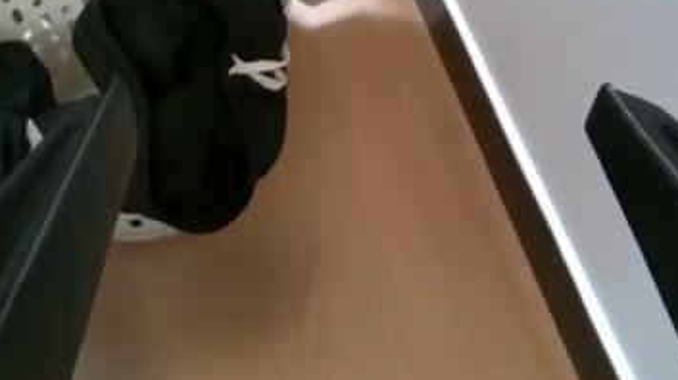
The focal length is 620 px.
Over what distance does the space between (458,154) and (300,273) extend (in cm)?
29.6

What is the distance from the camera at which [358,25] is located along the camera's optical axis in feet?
3.42

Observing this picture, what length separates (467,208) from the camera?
885 millimetres

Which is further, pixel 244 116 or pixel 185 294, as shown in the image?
pixel 185 294

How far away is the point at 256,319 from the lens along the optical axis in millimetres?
792

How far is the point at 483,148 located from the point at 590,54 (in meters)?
0.30

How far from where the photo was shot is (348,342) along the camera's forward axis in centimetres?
78.5

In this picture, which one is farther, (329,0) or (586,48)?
(329,0)

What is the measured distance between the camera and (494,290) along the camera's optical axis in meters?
0.83

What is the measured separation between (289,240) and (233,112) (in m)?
0.35

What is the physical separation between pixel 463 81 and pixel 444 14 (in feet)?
0.37

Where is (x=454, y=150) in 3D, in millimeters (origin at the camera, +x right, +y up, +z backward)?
(172, 60, -930)

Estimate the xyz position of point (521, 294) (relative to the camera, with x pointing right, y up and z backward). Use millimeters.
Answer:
(237, -134, -828)

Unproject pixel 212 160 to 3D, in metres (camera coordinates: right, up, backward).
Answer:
(-0.107, 0.026, -0.523)

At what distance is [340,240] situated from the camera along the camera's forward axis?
85.1 centimetres

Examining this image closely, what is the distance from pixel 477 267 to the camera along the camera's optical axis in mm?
844

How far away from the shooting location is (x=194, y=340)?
30.60 inches

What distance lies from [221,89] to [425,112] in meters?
0.49

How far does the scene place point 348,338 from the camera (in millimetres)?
788

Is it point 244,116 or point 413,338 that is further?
point 413,338

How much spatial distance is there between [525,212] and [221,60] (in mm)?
486
